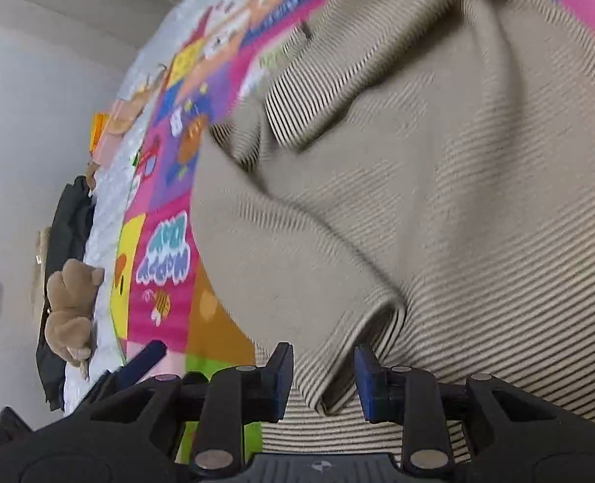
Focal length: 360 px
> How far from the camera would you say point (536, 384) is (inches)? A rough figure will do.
About 5 inches.
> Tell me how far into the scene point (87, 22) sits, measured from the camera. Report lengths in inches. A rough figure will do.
Depth: 55 inches.
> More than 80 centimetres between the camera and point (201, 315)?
no
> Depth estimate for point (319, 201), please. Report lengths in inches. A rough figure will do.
About 9 inches from the camera.
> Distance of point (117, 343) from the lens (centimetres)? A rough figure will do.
Roughly 52 centimetres from the viewpoint.
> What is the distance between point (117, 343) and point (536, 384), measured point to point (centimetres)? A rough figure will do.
I'd say 57 centimetres.
